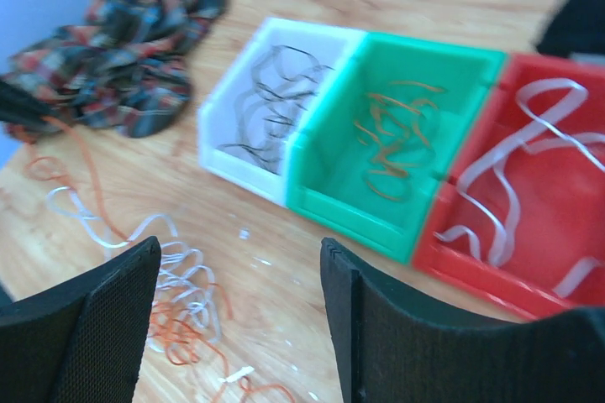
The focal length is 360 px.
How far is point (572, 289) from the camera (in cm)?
25.9
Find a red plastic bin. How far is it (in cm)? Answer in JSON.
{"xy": [564, 189], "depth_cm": 29.4}
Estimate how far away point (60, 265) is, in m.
0.47
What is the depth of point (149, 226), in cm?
44.0
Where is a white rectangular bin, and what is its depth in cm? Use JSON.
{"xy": [289, 63], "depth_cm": 40.5}
